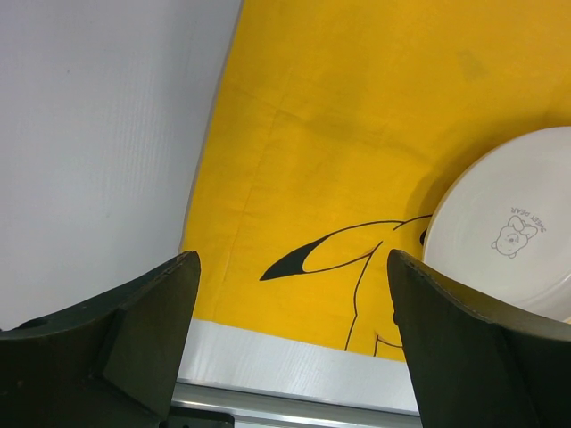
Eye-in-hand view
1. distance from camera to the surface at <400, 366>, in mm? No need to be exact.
approximately 368 mm
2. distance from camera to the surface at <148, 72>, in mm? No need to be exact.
approximately 242 mm
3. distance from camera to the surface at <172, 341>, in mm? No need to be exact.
approximately 117 mm
